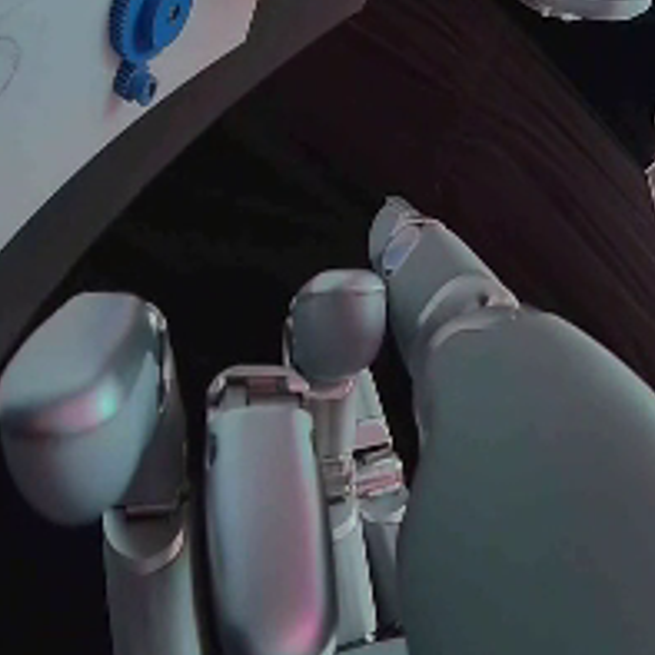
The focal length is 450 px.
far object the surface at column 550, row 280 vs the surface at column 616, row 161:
The surface at column 616, row 161.
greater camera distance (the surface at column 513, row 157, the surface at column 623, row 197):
The surface at column 623, row 197.
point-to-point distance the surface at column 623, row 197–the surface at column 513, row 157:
0.92 metres.
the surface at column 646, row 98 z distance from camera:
2.23 metres.
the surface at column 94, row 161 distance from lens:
0.29 metres.
